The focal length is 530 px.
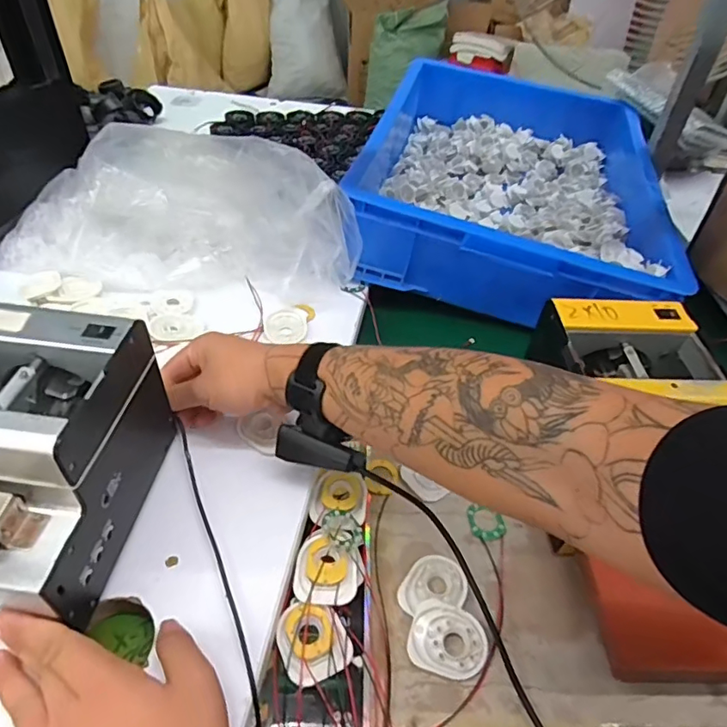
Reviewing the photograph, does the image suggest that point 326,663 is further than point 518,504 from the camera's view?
Yes

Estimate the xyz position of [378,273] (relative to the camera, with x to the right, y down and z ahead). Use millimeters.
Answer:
(19, -115, 681)

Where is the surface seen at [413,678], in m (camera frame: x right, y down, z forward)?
(0.037, 0.230, 0.388)

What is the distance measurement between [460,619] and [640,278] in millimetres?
407

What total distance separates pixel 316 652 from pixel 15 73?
75.7 centimetres

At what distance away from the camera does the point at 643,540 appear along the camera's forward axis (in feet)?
0.76

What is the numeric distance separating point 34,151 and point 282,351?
564 millimetres

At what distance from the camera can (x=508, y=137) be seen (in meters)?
1.00

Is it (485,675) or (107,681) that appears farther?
(485,675)

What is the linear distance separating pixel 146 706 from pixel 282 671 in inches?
4.12

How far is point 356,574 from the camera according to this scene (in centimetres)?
42.8

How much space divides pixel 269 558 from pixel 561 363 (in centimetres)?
29.2

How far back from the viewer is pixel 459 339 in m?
0.69

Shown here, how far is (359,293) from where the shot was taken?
672 mm

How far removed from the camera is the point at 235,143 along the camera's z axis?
572 mm

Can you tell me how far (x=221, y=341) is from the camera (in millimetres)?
472

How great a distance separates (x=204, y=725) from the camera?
30.2 centimetres

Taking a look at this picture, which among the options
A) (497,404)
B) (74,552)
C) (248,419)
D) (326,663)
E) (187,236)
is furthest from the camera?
(187,236)

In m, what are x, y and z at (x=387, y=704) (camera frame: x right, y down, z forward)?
(0.017, 0.239, 0.373)

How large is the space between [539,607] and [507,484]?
0.19 meters

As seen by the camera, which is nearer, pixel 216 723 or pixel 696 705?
pixel 216 723

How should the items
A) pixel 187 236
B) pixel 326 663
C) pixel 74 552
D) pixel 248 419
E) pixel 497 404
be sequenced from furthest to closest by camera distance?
pixel 187 236 > pixel 248 419 > pixel 326 663 > pixel 74 552 > pixel 497 404

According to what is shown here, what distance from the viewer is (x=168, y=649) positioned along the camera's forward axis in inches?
13.59
